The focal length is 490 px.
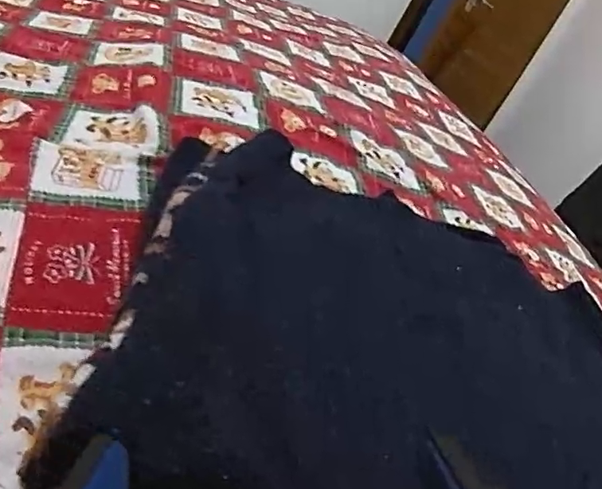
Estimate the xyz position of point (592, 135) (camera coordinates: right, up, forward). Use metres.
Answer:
(1.500, 0.611, 2.159)

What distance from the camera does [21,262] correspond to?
22.1 cm

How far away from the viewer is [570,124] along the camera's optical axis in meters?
2.298

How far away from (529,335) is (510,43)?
2.493 m

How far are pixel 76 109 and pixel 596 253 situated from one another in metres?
2.113

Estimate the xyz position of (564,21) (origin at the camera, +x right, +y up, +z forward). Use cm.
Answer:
(157.0, 139.0, 240.2)

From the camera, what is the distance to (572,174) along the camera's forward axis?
224.1 cm

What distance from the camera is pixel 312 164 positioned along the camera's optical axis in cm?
44.2

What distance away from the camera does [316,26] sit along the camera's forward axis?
1075 millimetres

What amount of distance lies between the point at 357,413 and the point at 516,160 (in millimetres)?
2765

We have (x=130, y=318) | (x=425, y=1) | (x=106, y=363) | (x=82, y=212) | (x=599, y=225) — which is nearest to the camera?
(x=106, y=363)

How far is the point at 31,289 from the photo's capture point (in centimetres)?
21.1

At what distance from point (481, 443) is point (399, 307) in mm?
91

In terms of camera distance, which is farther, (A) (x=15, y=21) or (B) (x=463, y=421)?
(A) (x=15, y=21)

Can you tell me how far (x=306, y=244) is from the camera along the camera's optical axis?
27.6 centimetres

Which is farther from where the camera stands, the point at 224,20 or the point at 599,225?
the point at 599,225

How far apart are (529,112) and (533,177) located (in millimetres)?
427

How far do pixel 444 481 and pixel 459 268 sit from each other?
0.275m

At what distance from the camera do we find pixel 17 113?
1.054 feet

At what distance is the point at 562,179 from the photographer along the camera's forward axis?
2300 mm

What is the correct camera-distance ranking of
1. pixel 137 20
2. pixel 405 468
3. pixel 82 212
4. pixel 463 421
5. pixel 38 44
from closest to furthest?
pixel 405 468, pixel 463 421, pixel 82 212, pixel 38 44, pixel 137 20

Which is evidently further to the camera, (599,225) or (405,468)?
(599,225)

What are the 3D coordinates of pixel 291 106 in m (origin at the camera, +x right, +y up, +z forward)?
(-0.009, 0.152, 0.520)
